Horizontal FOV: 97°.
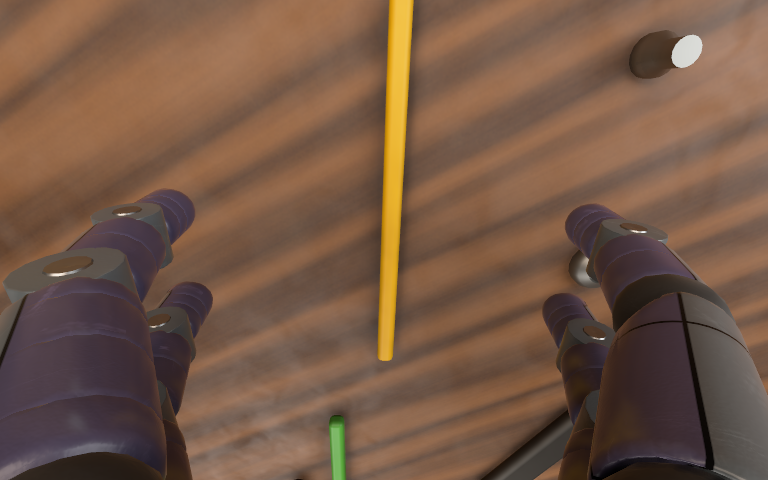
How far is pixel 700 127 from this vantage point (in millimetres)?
230

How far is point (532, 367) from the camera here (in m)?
0.32

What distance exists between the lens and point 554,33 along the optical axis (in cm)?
20.8

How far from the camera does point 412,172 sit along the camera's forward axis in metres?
0.24

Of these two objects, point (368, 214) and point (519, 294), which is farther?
point (519, 294)

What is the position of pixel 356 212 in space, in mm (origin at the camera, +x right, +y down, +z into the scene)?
(-21, -21, 255)

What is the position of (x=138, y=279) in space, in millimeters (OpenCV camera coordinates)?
(-64, 10, 89)

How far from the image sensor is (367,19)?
0.20 metres

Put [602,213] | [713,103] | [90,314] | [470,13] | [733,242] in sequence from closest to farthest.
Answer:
1. [90,314]
2. [602,213]
3. [470,13]
4. [713,103]
5. [733,242]

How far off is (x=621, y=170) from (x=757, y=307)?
19.1 cm

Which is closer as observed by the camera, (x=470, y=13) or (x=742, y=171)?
(x=470, y=13)

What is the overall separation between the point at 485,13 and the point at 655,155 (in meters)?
0.15

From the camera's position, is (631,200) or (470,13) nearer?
(470,13)

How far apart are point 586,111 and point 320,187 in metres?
0.19

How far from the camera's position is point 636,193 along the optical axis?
24.9 cm

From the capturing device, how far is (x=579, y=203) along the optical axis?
25.2cm

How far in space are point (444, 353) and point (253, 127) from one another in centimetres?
24.4

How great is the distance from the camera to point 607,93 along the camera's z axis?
8.72 inches

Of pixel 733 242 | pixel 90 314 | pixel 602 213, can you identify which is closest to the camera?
pixel 90 314

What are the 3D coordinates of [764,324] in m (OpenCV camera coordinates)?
(0.333, 0.074, 0.298)

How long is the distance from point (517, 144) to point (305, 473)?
1.321 feet

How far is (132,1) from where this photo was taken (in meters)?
0.20

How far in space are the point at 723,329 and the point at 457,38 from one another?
0.20 metres
